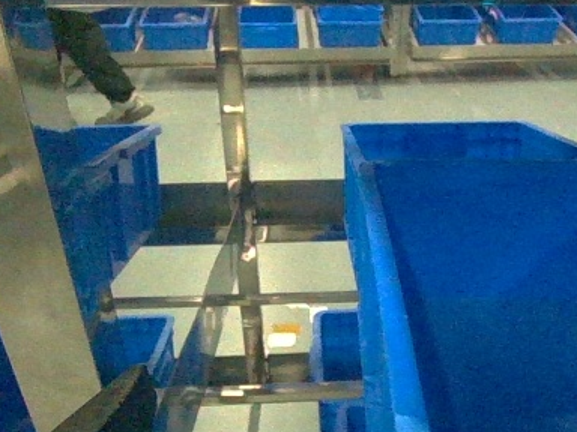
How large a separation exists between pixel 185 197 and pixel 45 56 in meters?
0.80

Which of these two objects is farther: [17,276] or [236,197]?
[236,197]

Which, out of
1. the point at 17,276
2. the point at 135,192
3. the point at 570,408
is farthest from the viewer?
the point at 135,192

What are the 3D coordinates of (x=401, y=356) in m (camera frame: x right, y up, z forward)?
(0.056, -0.069, 0.292)

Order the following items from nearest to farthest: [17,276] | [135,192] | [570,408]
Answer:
[17,276], [570,408], [135,192]

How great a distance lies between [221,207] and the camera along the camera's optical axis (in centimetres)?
102.1

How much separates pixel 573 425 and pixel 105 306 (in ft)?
1.25

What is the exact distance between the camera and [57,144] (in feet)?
0.83

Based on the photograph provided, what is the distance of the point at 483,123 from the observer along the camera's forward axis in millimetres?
999

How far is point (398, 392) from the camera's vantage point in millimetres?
264

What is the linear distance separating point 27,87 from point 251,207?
81.8 cm

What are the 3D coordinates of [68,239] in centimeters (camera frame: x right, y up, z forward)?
(-8.9, -1.0, 25.8)

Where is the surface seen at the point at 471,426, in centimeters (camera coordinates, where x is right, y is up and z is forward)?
(14.7, -17.1, 47.5)

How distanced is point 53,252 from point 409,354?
167mm

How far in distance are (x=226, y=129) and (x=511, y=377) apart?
61.2 centimetres

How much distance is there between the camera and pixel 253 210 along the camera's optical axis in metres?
1.05

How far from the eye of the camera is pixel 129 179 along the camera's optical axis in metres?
0.87

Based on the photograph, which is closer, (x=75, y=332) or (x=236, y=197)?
(x=75, y=332)

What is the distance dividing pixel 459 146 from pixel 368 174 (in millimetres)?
481

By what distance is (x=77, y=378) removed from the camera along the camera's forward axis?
0.931 feet

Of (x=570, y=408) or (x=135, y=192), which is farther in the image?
(x=135, y=192)

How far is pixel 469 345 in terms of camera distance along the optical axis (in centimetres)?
57.8

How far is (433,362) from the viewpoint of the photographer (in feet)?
1.82
